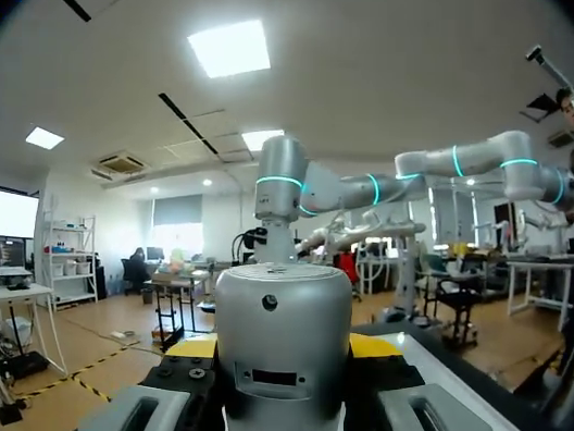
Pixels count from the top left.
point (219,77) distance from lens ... 189.4 centimetres
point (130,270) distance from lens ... 430.5 centimetres
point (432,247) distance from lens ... 422.4 centimetres
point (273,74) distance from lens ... 193.8 centimetres
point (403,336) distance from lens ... 52.8 centimetres
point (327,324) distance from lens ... 7.2 centimetres
